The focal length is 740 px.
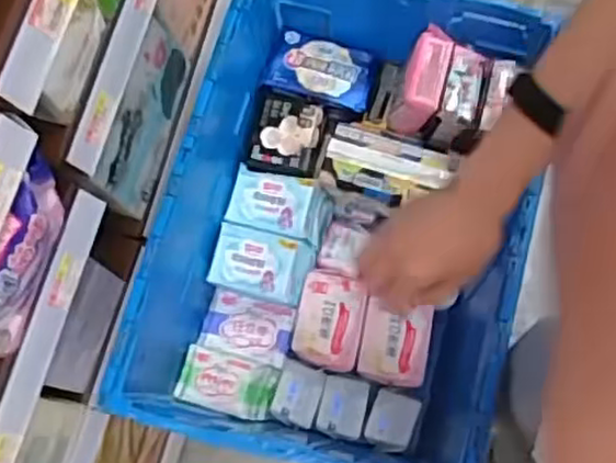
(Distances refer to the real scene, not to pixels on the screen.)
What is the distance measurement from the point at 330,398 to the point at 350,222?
25.0 centimetres

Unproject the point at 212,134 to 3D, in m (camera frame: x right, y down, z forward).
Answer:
(-0.126, -0.127, 0.995)

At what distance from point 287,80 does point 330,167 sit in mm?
140

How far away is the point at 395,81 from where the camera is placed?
104.8cm

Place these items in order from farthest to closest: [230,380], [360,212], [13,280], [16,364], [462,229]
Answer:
[360,212] > [230,380] > [16,364] > [13,280] > [462,229]

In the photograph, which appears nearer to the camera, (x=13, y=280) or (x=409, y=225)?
(x=409, y=225)

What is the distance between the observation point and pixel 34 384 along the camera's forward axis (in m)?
0.85

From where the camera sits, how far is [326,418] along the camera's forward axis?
1.00 m

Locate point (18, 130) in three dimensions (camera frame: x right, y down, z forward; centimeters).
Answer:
(-26.9, -9.4, 70.9)

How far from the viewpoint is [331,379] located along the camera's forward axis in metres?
1.01

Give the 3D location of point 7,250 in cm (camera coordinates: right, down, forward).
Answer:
(-28.6, 1.9, 72.3)

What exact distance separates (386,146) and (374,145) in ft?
0.05

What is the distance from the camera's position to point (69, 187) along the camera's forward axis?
2.852 feet

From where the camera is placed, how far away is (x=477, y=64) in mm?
955

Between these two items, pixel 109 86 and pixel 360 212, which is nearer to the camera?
pixel 109 86

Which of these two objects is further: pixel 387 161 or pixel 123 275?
pixel 123 275

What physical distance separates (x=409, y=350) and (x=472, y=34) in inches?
16.43

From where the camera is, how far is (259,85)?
1.02 metres

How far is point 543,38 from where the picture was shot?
90.7cm

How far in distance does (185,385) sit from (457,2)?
0.59 meters

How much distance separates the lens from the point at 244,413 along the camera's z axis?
0.95 m

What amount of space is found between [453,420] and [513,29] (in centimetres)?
51.2

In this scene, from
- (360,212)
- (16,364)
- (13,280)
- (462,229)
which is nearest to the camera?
(462,229)
